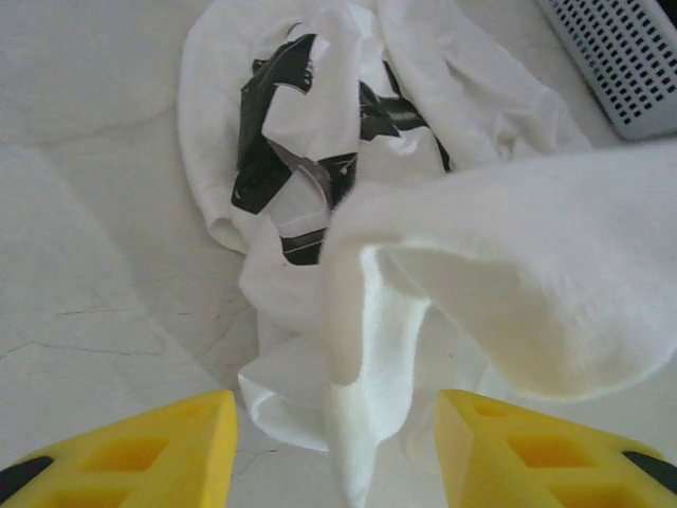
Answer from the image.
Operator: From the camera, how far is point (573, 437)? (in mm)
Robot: I'd estimate 68 mm.
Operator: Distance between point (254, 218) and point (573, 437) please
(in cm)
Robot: roughly 21 cm
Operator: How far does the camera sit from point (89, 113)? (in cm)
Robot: Approximately 26 cm.
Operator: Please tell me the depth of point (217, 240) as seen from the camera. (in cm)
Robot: Around 26 cm.
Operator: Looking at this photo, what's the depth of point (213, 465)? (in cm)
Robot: 8 cm or so.
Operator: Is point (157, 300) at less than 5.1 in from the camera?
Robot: No
